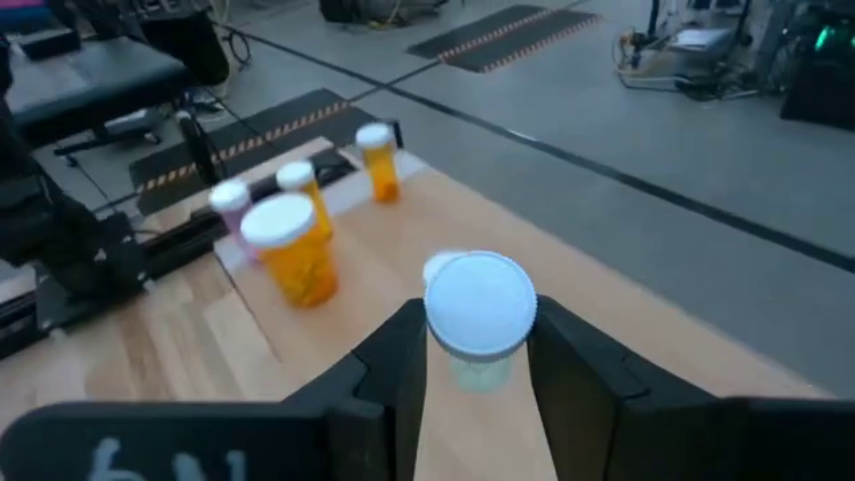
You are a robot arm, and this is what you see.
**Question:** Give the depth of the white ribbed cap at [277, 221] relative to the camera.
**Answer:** 10.2 in

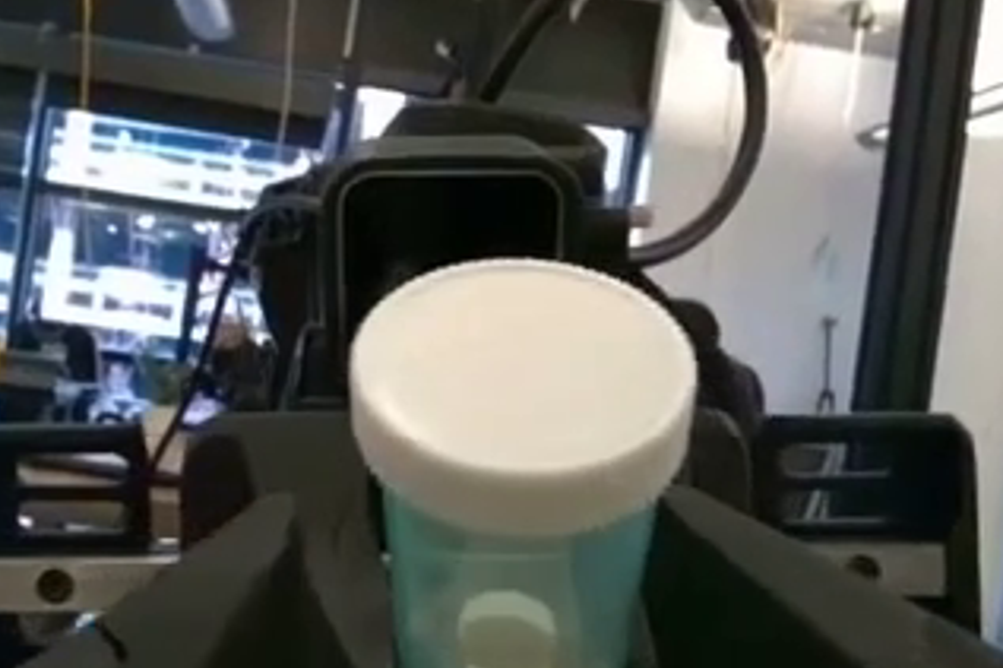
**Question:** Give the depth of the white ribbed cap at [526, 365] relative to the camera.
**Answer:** 3.1 in

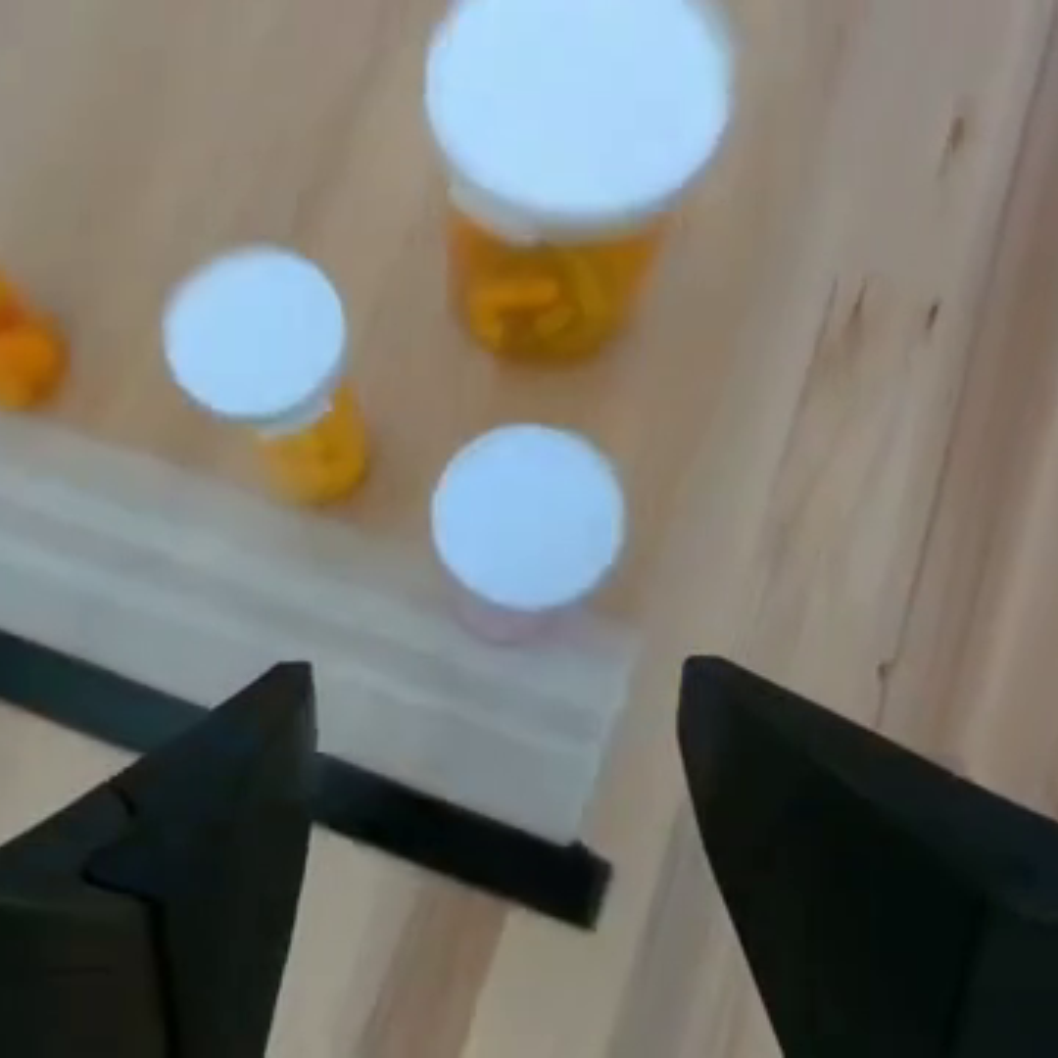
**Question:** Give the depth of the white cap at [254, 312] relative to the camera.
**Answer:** 5.6 in

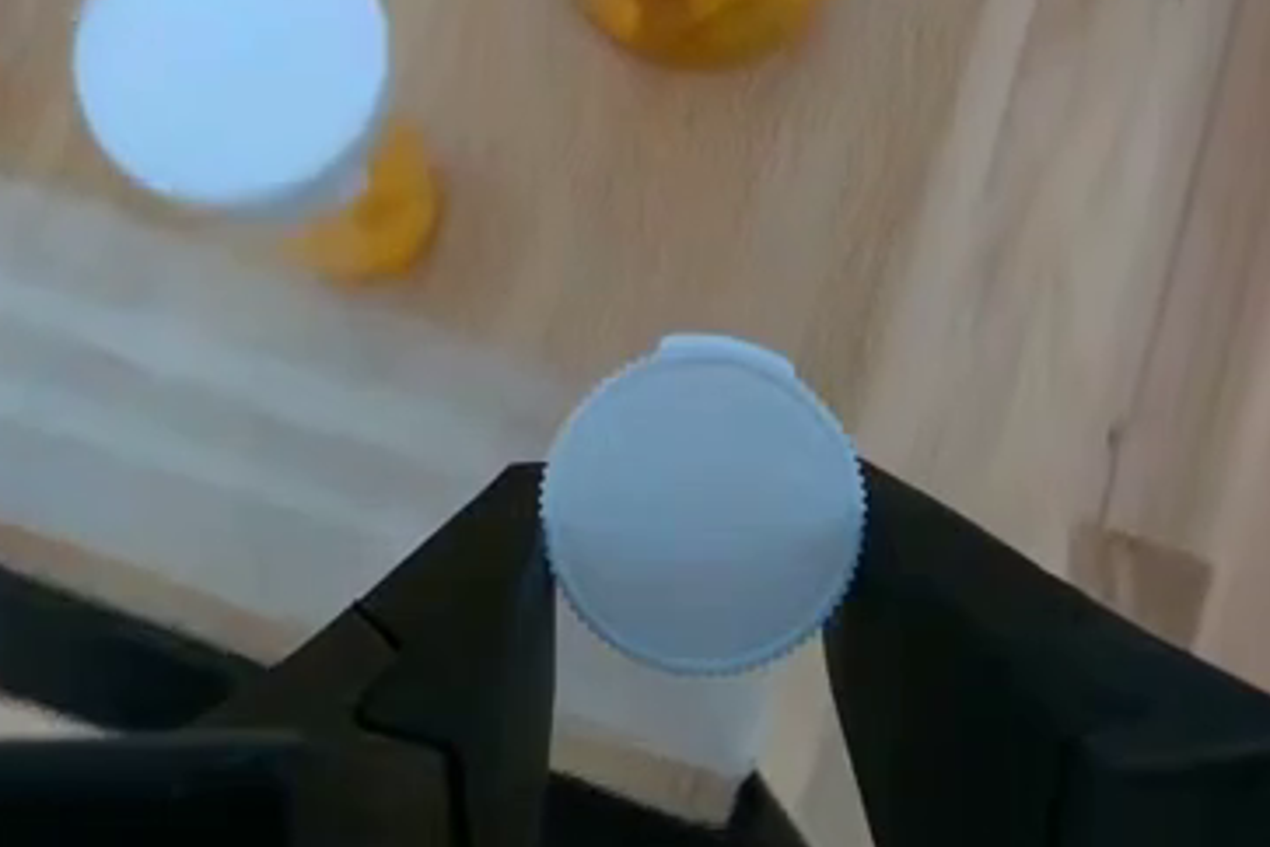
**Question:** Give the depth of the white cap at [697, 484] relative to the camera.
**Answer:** 3.7 in

